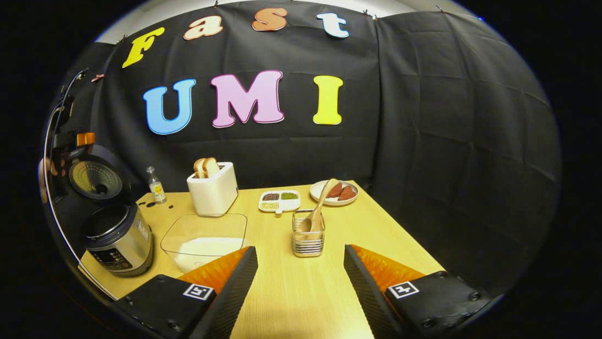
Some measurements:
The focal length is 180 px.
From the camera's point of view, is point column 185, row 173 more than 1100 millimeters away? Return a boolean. False
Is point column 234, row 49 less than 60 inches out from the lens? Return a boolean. True
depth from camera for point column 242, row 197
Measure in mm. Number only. 732
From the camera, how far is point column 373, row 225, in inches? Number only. 20.4
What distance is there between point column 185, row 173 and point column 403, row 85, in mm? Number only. 1410
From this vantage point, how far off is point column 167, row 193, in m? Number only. 0.725
